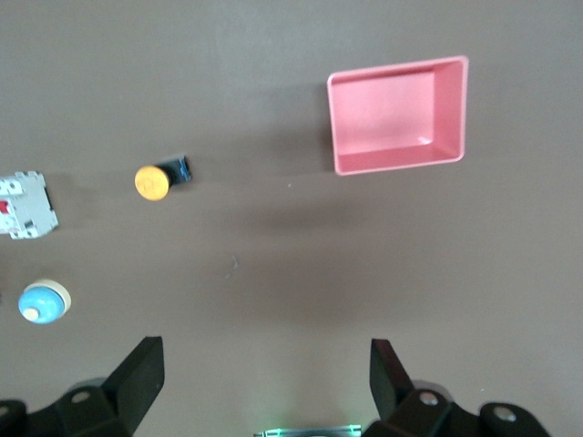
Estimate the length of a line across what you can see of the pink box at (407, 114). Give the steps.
True span ≈ 15.3 cm
Opposite edges: (331, 124), (464, 108)
Apparent span = sqrt((464 - 331)^2 + (124 - 108)^2) = 134 px
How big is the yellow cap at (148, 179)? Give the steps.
True span ≈ 4.0 cm
Opposite edges: (139, 170), (165, 196)
Apparent span = sqrt((165 - 139)^2 + (196 - 170)^2) = 37 px
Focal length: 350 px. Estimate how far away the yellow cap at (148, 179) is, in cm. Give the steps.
Distance from the camera = focal length * true span / apparent span = 350 * 4.0 / 37 = 37.8 cm
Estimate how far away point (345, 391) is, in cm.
61.3
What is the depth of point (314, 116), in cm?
44.5
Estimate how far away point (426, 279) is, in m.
0.53
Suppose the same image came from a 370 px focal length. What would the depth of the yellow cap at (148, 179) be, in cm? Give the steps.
Distance from the camera = focal length * true span / apparent span = 370 * 4.0 / 37 = 40.0 cm
